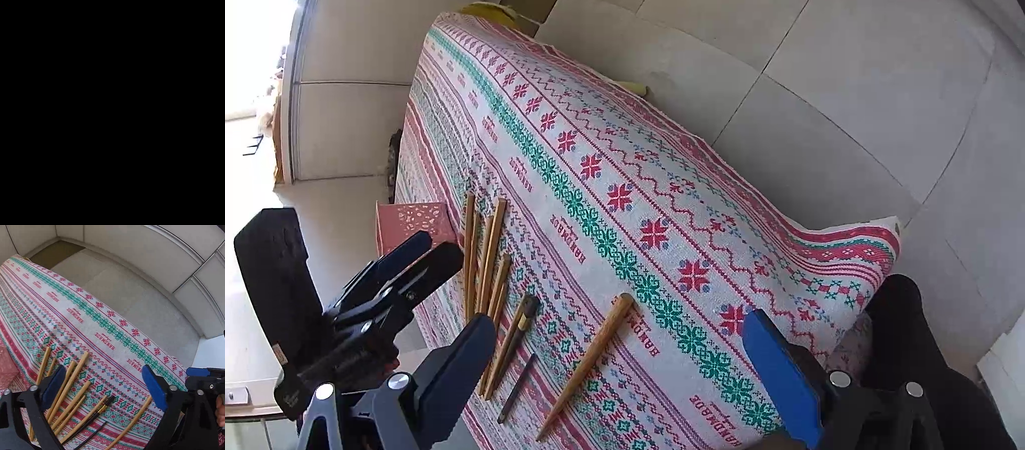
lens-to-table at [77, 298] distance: 18.8 cm
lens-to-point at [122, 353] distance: 17.9 cm
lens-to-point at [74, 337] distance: 17.2 cm
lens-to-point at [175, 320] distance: 61.3 cm
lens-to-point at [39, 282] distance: 18.6 cm
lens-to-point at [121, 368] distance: 17.3 cm
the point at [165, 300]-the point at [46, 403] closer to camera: The point at [46, 403]
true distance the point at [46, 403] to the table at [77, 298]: 18.2 cm
